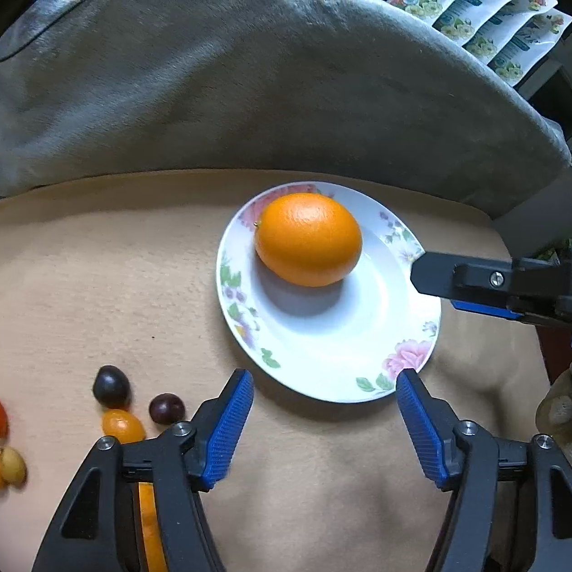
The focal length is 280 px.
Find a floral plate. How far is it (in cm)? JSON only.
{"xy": [339, 342], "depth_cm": 20.7}
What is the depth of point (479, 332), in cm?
28.0
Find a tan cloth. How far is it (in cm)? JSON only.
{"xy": [84, 275], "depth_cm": 15.3}
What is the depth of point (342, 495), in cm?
16.6
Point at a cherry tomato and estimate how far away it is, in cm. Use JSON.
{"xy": [120, 424], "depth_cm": 12.1}
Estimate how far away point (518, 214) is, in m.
0.391
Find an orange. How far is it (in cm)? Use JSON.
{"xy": [308, 240], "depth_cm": 16.4}
